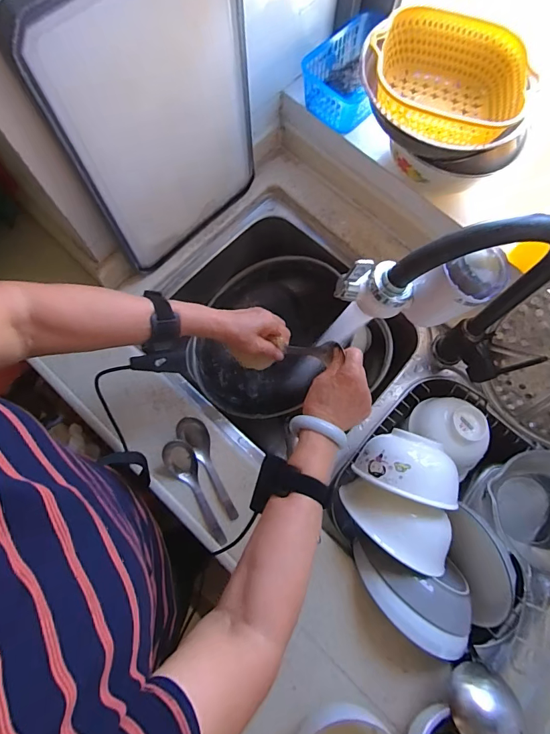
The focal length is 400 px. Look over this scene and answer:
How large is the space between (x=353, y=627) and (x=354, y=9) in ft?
3.015

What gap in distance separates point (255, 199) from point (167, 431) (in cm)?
44.8

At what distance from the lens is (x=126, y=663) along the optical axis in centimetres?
26.0

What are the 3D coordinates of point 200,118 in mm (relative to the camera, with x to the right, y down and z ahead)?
(-98, -323, 531)

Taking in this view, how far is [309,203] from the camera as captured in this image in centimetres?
74.0

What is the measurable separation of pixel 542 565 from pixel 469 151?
568 millimetres

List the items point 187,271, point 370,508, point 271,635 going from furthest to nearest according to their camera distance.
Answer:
point 187,271
point 370,508
point 271,635

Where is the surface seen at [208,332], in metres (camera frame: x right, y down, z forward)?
(-0.086, -0.043, 0.515)

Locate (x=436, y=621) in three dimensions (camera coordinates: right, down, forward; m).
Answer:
(0.202, 0.320, 0.493)

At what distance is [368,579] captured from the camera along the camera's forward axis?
1.752 feet

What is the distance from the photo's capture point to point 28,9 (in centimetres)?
33.1

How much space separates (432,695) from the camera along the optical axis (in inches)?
19.89

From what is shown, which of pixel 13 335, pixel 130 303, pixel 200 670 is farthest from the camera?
pixel 130 303

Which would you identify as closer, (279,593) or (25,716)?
(25,716)

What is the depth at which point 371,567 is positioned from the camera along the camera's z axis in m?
0.549

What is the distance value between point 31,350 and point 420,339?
1.895 feet

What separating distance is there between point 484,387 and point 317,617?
440mm

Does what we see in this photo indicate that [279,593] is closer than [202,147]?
Yes

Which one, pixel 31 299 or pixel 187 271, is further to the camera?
pixel 187 271

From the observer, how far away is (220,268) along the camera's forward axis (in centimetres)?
81.2

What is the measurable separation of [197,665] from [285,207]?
70.2cm

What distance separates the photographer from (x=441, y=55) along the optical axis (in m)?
0.566

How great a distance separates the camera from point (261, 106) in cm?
70.0
